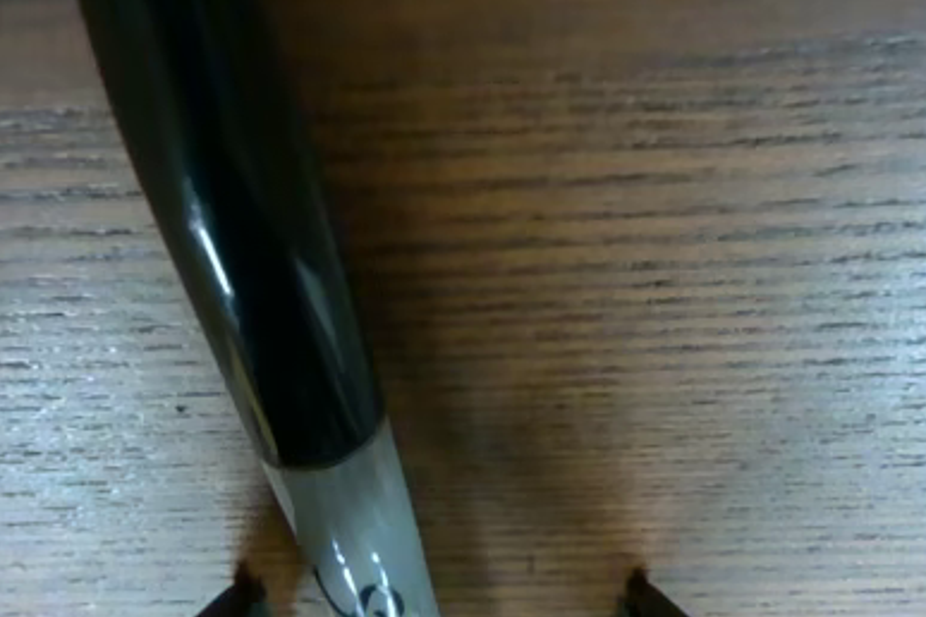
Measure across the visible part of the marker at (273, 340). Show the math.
Physical span ≈ 1.2 cm
Endpoints: (216, 362), (355, 311)
Span in the image = √((355 − 216)² + (362 − 311)²) = 148 px
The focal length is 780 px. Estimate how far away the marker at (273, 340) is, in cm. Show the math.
Depth = focal length × physical span ÷ span in the image = 780 × 1.2 ÷ 148 = 6.3 cm
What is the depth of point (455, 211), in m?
0.068
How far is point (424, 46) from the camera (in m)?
0.060
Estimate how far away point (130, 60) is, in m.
0.052
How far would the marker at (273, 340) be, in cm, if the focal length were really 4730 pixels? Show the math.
Depth = focal length × physical span ÷ span in the image = 4730 × 1.2 ÷ 148 = 38.4 cm
